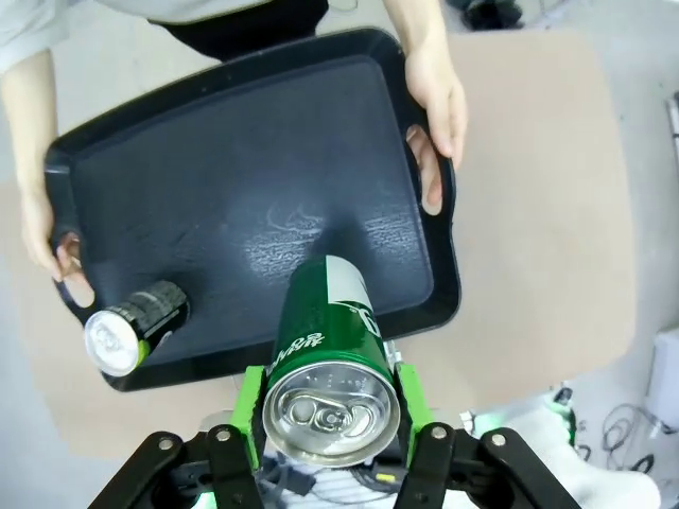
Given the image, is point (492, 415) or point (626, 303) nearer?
point (626, 303)

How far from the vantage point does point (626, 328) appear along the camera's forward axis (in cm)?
57.4

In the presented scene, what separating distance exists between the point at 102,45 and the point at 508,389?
1.88 m

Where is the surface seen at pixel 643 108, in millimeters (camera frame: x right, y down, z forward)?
(1489, -759, 1362)

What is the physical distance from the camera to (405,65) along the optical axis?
0.29m

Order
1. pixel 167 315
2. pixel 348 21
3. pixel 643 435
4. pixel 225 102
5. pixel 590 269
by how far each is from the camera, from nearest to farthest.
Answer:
1. pixel 167 315
2. pixel 225 102
3. pixel 590 269
4. pixel 348 21
5. pixel 643 435

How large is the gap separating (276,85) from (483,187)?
334 millimetres

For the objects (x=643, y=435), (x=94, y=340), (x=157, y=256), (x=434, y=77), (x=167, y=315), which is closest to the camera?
(x=94, y=340)

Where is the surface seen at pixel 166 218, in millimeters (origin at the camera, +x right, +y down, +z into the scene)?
(-178, -45, 366)

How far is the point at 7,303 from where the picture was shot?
1.49 m

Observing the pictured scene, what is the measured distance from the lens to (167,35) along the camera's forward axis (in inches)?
49.58

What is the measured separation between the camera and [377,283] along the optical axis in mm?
385

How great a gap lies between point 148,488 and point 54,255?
37.7 centimetres

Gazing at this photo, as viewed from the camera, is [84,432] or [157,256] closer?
[157,256]

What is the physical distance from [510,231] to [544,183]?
3.75 inches

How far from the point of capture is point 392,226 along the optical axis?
1.226 feet

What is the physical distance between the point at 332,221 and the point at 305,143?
8.0 cm

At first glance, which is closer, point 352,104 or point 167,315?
point 167,315

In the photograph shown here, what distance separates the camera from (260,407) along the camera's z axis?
117 millimetres

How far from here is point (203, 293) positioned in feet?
1.25

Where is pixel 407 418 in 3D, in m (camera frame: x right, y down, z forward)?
(0.021, 0.048, 0.111)

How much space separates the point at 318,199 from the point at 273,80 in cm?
12.9

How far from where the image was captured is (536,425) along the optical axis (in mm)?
688
